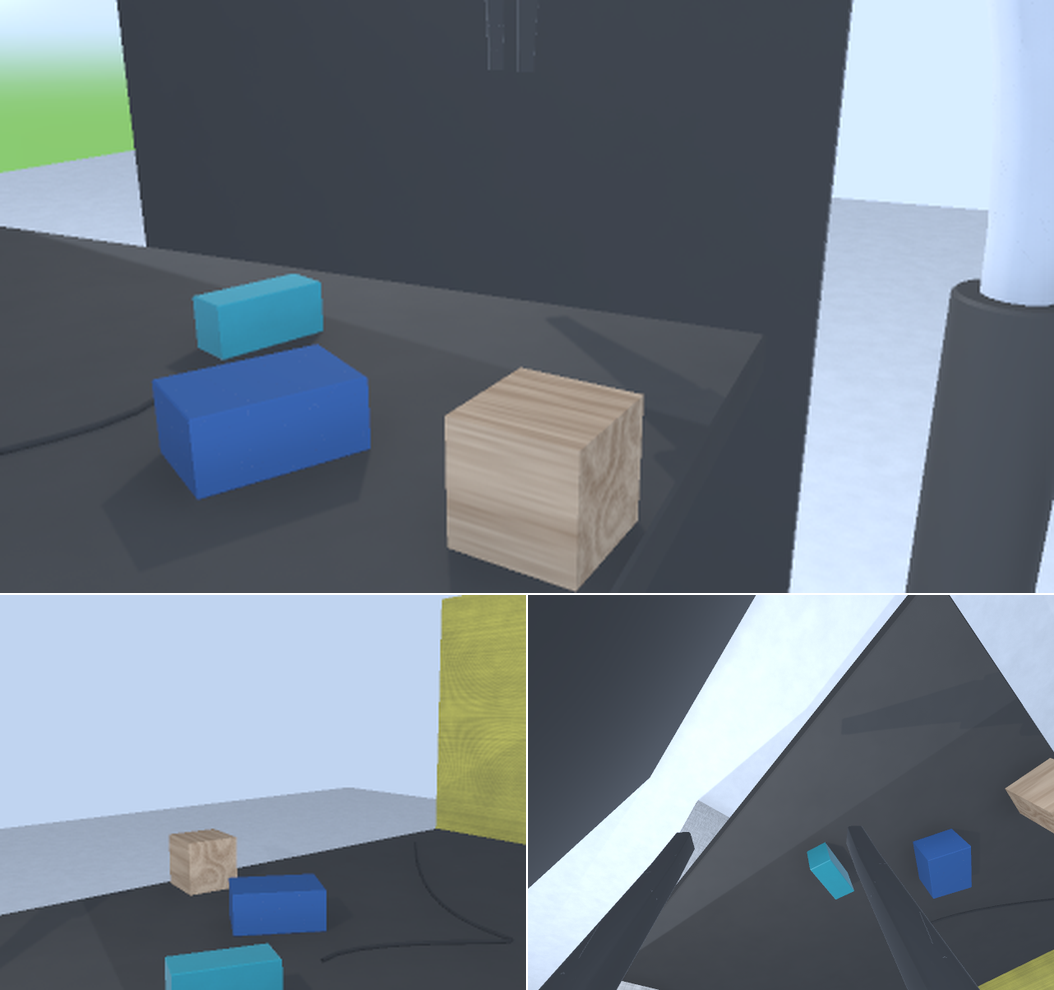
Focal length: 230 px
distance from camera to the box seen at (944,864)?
321 mm
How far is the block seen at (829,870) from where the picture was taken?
317 mm
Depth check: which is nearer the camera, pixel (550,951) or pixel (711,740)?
Pixel (711,740)
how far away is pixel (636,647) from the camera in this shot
317 mm
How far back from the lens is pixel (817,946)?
467 mm
